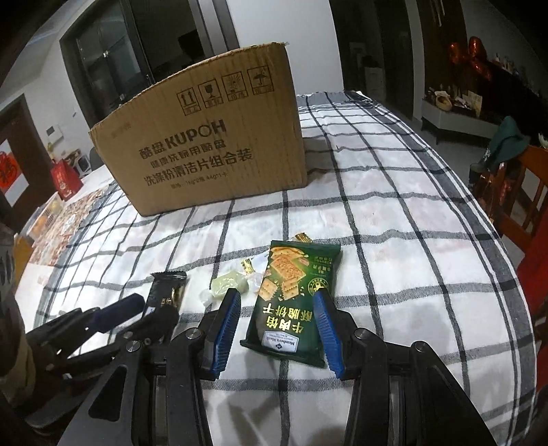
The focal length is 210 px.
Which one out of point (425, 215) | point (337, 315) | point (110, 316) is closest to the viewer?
point (337, 315)

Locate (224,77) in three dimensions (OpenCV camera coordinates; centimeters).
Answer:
(-4.2, -12.4, 12.8)

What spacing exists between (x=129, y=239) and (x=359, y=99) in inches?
22.93

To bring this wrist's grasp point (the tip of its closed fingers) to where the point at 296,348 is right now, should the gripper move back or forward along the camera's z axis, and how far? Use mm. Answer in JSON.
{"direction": "back", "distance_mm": 21}

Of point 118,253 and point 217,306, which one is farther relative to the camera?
point 118,253

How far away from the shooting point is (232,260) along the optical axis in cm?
17.7

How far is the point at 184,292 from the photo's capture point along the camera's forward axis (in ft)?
0.536

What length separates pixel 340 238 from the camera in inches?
6.63

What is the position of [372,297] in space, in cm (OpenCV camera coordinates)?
(6.5, 4.2, 13.0)

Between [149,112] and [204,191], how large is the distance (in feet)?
0.356

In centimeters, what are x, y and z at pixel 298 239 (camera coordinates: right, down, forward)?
(1.7, 0.3, 16.8)

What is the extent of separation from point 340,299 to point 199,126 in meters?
0.182

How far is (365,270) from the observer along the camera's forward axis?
144mm

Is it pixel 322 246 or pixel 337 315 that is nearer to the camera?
pixel 337 315

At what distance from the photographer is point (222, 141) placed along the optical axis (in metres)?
0.175

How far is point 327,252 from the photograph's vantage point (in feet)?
0.482

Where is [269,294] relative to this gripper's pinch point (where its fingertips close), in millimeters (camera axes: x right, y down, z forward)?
(-6, 1, 2)

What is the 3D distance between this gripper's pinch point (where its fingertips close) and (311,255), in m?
0.037

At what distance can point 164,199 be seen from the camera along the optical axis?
0.755ft

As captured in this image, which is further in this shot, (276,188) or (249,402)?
(276,188)

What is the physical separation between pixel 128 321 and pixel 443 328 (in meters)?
0.255

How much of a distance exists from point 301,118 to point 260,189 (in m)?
0.252

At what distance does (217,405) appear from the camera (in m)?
0.100

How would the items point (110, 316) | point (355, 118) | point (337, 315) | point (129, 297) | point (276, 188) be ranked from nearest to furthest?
point (337, 315) → point (110, 316) → point (129, 297) → point (276, 188) → point (355, 118)

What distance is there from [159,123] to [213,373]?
0.200m

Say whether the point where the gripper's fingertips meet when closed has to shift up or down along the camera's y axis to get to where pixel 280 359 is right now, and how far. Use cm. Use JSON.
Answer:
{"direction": "down", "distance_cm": 4.1}

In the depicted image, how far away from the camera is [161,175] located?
20.2 centimetres
